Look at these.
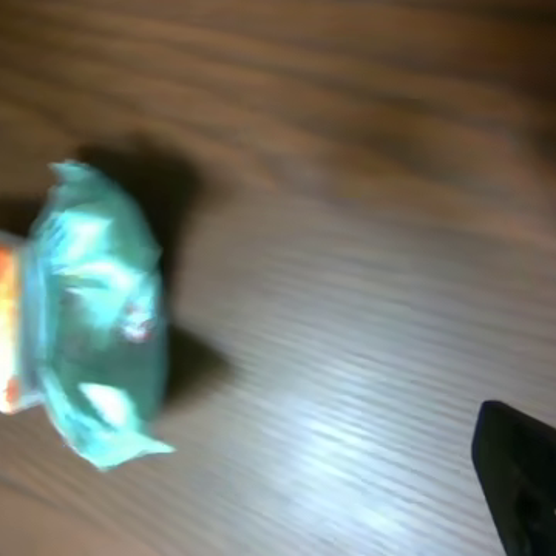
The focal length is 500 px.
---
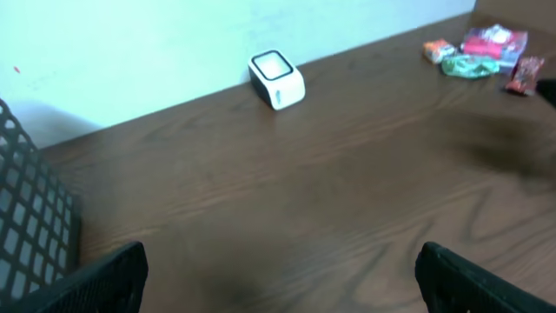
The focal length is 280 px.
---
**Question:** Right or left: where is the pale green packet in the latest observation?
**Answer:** right

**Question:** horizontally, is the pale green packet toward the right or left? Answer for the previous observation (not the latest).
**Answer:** left

